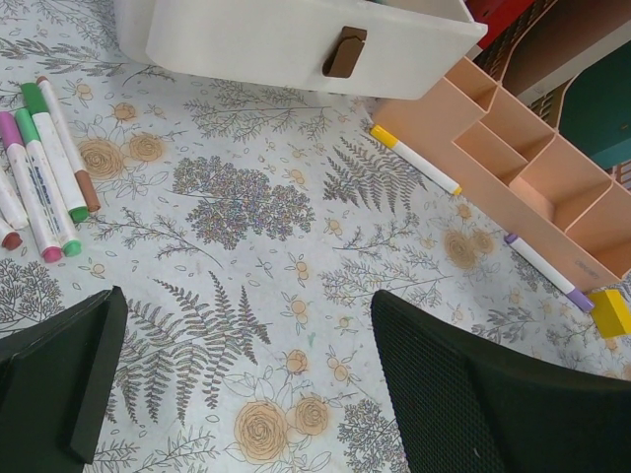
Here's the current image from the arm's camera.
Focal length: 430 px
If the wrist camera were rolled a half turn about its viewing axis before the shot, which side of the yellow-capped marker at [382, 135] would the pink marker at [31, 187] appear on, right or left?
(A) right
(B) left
(A) right
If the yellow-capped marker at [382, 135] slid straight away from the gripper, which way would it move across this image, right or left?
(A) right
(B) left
(A) right
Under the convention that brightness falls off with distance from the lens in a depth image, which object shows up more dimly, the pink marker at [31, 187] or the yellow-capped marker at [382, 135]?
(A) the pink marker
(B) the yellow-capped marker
(B) the yellow-capped marker
